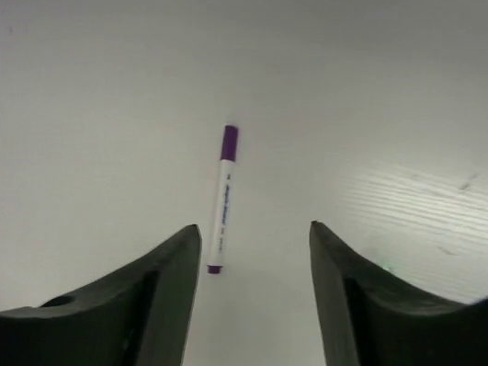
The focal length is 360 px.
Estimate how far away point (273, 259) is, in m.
0.286
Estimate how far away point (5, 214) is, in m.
0.338
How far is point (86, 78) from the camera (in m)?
0.345
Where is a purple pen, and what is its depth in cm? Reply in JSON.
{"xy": [221, 198], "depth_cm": 30.0}
